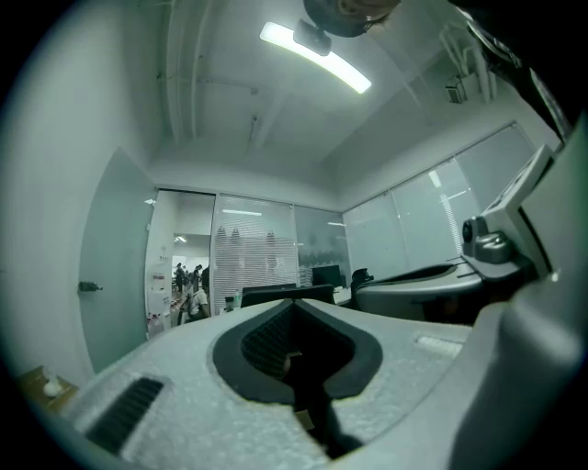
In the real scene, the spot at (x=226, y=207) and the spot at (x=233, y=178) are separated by 50.3 centimeters, point to point.
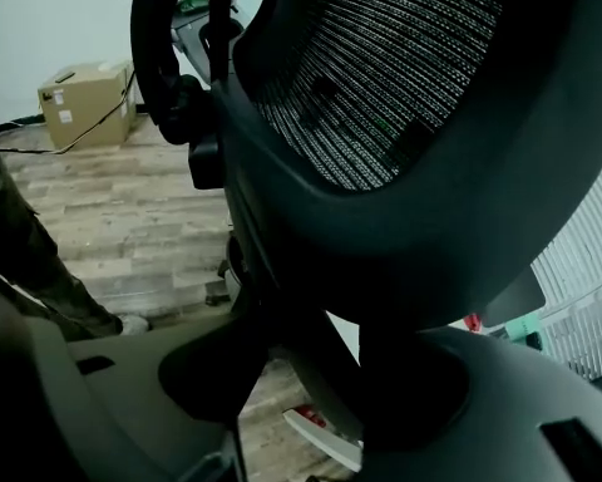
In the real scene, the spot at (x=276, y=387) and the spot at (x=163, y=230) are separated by 106.0 centimeters, point to point.
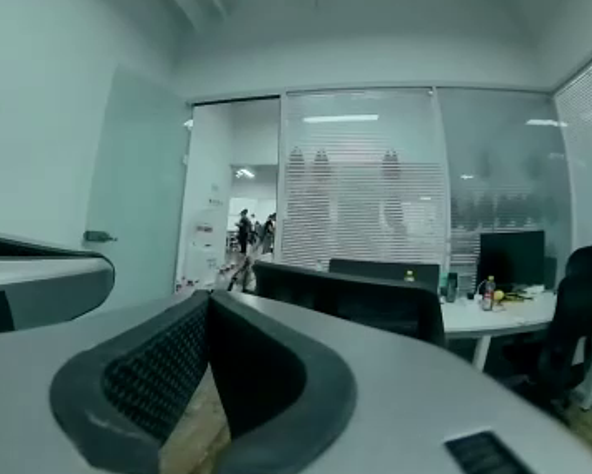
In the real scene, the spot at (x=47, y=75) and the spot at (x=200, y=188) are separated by 163.4 centimeters, point to point.
